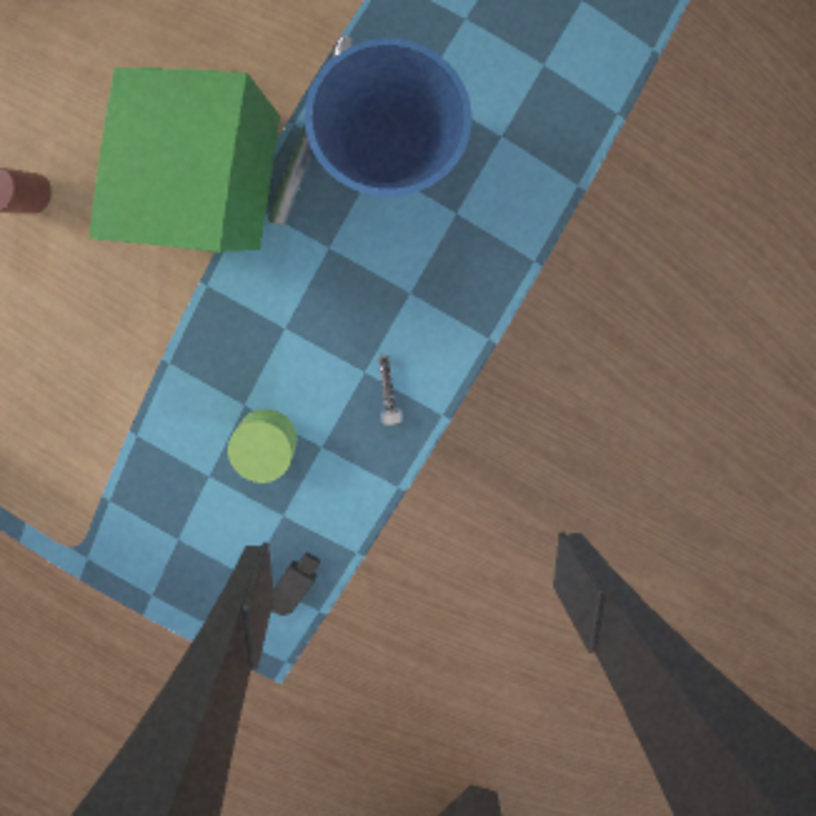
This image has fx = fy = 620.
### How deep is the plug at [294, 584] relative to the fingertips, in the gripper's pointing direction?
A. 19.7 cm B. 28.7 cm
A

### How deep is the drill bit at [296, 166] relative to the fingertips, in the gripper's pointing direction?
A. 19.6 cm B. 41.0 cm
A

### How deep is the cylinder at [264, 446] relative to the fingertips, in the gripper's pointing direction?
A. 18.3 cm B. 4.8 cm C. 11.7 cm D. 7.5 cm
A

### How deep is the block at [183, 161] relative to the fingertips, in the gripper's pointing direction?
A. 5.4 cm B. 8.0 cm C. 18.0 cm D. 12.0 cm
D

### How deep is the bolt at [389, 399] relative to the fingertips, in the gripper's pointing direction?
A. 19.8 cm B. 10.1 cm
A

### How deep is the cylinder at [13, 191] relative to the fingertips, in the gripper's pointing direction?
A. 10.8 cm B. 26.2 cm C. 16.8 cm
C

